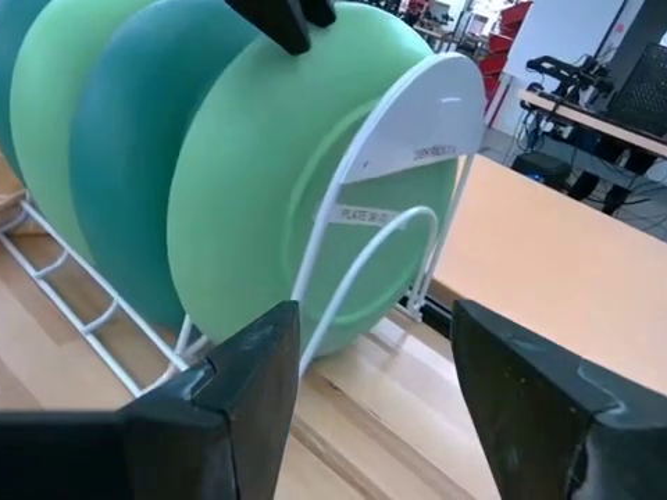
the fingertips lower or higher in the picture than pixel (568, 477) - higher
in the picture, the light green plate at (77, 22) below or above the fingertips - above
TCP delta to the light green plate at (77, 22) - left 14 cm, up 8 cm, forward 16 cm
